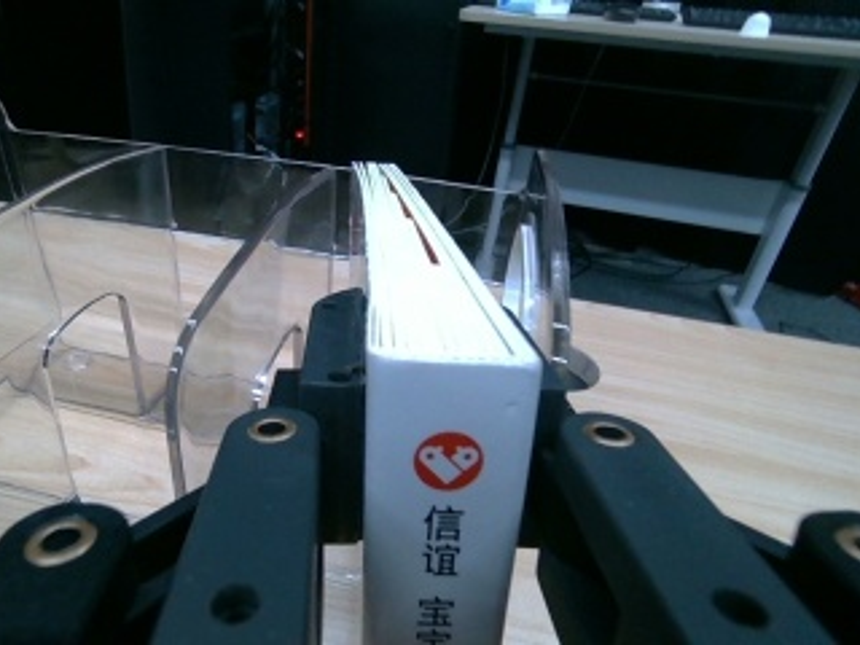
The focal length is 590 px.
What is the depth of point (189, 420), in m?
0.138
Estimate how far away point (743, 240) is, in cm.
172.9
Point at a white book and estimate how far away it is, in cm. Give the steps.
Pixel: (444, 391)
Edges: (366, 403), (538, 401)
Apparent size = sqrt((538 - 366)^2 + (403 - 401)^2) = 172 px
Actual size: about 2.0 cm
Depth = focal length * actual size / apparent size = 590 * 2.0 / 172 = 6.9 cm
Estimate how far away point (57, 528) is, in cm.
6.0
